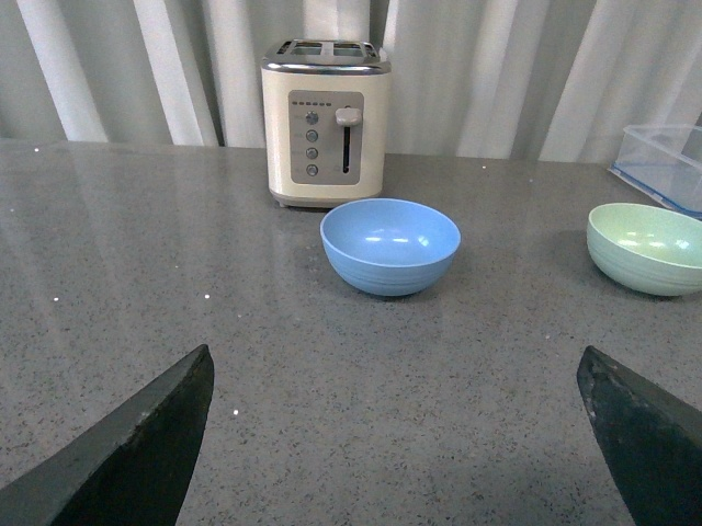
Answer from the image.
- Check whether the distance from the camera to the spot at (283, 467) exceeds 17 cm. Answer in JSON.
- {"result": true}
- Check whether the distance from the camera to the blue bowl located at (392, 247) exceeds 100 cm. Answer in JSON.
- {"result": false}
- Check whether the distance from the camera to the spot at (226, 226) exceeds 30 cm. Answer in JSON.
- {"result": true}
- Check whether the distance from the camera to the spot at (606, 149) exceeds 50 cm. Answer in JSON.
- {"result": true}
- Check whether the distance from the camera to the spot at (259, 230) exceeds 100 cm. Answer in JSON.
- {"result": false}
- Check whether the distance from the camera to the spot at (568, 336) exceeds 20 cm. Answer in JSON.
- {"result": true}
